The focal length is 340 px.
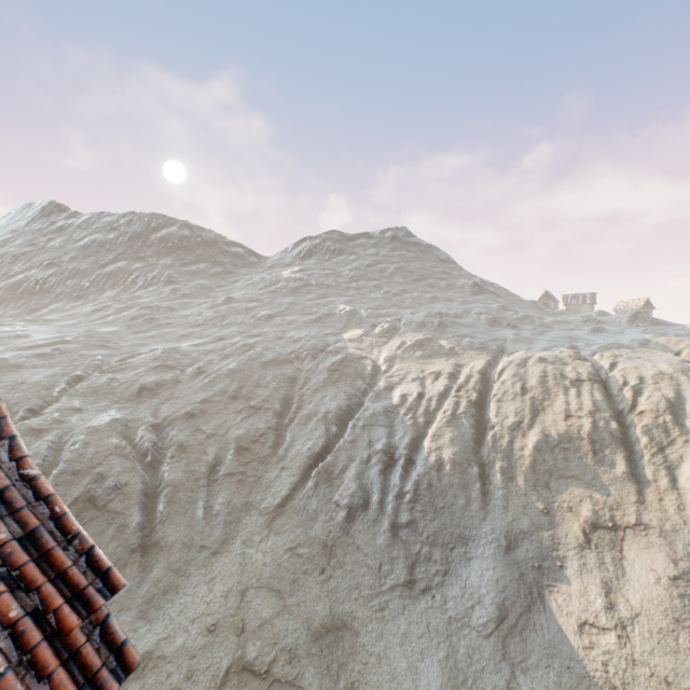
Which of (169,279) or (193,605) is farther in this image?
(169,279)

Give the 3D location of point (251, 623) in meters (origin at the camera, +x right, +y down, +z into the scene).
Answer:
(-4.20, 12.57, 15.55)

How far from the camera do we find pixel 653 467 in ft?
68.2

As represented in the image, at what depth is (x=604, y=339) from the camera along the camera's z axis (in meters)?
43.7

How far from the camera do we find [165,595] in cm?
1689

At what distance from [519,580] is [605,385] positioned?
19881mm

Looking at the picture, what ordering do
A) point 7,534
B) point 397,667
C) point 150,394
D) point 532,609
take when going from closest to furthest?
point 7,534
point 397,667
point 532,609
point 150,394

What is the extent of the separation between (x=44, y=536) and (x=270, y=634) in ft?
55.1

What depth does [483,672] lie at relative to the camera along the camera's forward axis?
1375cm

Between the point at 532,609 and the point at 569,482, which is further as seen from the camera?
the point at 569,482

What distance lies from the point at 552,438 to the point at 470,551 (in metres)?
10.8

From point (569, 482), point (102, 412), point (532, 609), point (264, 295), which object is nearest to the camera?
point (532, 609)

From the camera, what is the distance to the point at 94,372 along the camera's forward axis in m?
36.2

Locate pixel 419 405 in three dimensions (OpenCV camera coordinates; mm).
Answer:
(6631, 5391, 30531)

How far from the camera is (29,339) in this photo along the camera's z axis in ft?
152

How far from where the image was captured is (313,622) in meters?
15.9

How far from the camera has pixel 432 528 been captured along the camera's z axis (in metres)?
19.8

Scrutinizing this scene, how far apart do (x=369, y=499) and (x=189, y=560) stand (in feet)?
34.7

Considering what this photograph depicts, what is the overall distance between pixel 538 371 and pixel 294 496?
24268 millimetres

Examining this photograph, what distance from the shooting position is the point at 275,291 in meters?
71.8

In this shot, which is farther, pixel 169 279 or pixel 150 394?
pixel 169 279

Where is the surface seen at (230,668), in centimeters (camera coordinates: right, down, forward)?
(-463, 1307, 1391)

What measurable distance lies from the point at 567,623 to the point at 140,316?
63.7 meters
